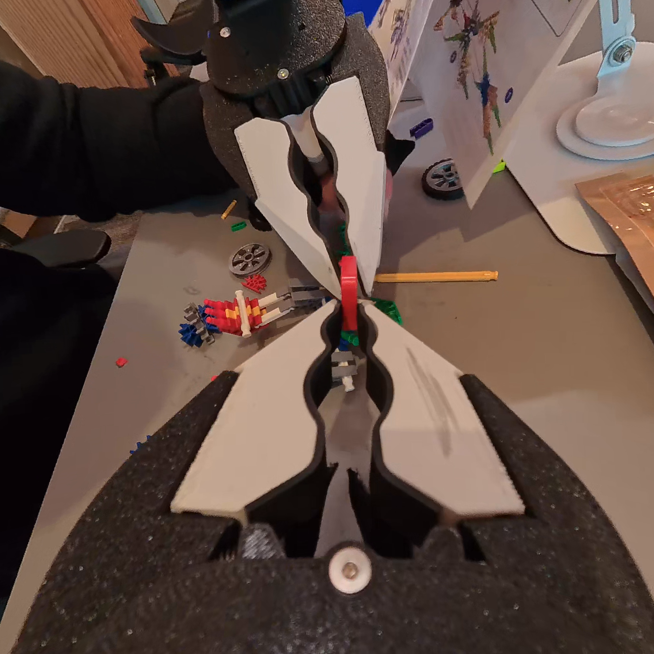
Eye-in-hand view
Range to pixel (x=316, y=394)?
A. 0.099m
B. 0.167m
A
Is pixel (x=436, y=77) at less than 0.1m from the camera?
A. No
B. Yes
A
